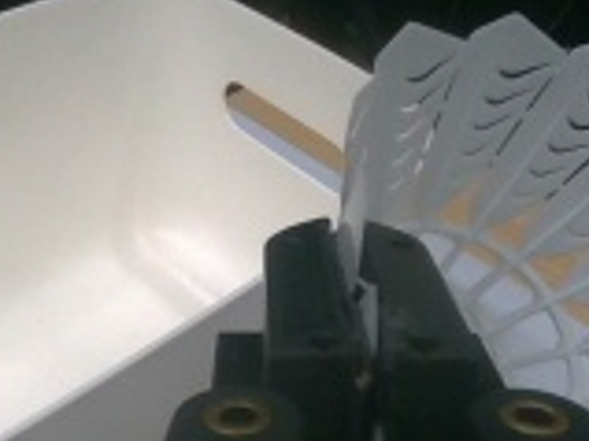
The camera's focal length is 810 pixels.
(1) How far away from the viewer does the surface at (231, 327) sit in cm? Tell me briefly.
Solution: Close to 22 cm.
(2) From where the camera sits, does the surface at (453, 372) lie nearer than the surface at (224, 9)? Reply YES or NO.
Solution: YES
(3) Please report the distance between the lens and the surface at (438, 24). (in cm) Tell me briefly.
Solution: Estimated at 154 cm.
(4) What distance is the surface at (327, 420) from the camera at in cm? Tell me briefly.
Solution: Roughly 8 cm.
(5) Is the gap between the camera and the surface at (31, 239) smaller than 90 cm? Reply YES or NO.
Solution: YES
